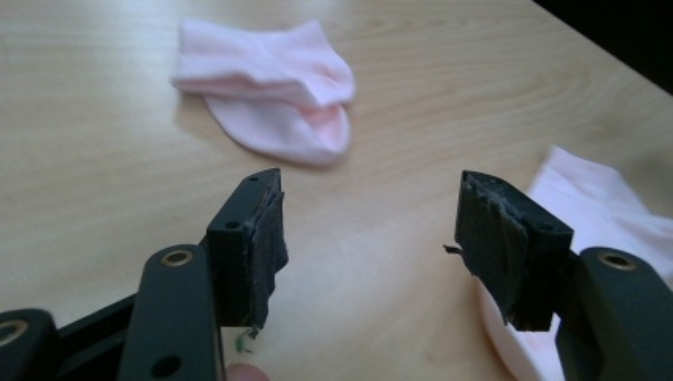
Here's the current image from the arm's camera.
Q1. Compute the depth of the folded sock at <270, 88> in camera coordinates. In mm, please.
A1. 160

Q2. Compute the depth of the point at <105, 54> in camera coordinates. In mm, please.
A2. 174

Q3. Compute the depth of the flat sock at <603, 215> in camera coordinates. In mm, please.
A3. 205

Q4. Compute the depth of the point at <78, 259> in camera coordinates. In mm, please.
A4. 113

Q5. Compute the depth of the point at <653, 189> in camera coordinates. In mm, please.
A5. 253

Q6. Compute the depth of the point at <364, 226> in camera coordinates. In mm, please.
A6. 155

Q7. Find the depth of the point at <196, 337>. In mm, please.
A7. 49

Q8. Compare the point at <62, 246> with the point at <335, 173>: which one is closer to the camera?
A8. point at <62, 246>

